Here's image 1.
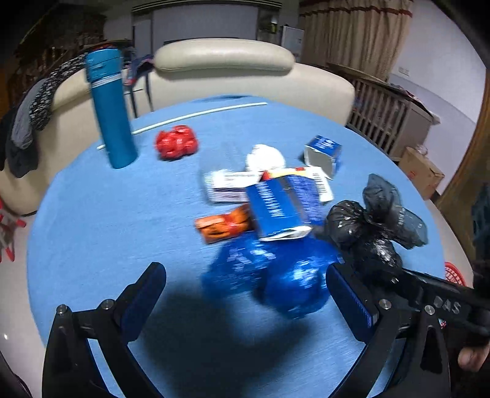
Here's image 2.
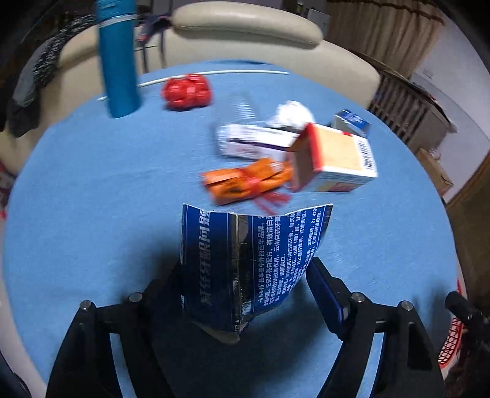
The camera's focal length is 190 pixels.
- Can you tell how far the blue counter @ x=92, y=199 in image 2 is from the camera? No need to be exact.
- about 6 inches
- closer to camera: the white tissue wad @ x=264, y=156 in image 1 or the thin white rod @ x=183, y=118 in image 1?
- the white tissue wad
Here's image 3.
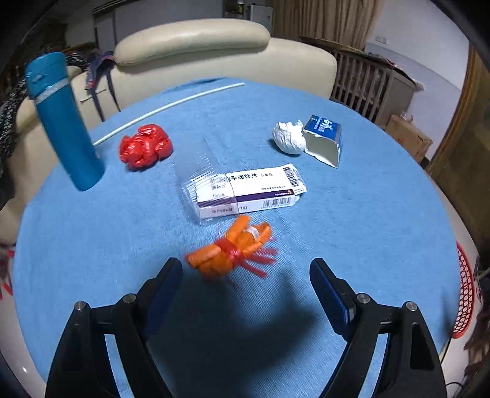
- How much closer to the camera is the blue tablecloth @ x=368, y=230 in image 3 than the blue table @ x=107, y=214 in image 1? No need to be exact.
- 1 inch
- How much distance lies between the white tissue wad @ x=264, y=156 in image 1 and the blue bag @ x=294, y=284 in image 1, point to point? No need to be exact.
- about 8 inches
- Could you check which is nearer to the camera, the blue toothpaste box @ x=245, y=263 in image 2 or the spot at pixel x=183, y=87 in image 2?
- the blue toothpaste box @ x=245, y=263 in image 2
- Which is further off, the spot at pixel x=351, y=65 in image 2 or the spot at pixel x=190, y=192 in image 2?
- the spot at pixel x=351, y=65 in image 2
